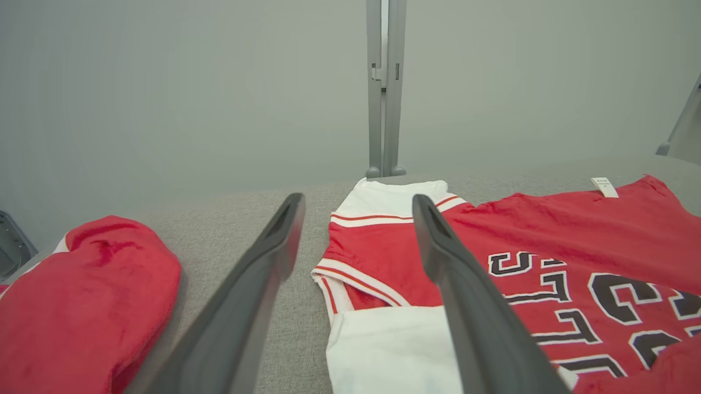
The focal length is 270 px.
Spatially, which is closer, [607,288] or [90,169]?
[607,288]

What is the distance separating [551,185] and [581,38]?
52.9cm

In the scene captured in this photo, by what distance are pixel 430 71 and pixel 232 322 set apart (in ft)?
2.24

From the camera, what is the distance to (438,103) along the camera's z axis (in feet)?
2.19

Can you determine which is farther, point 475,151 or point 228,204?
point 475,151

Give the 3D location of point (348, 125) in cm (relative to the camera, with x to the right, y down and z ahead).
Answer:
(-0.3, -16.0, 67.7)

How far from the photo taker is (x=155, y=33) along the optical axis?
0.53 metres

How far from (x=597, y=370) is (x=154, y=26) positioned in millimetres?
796

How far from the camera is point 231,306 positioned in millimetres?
62

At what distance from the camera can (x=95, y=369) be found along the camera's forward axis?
15.1 centimetres

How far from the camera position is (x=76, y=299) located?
0.652 ft

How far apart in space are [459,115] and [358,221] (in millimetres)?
536

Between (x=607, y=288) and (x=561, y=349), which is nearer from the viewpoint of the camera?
(x=561, y=349)

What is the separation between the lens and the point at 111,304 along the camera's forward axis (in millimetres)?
195

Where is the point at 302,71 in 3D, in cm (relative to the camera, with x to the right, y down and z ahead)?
(-10.8, -26.3, 60.3)

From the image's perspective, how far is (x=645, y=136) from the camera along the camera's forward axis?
798 mm

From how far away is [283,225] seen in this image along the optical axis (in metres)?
0.09

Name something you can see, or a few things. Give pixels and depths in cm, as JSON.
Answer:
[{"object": "jersey", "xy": [547, 229], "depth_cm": 27.7}]
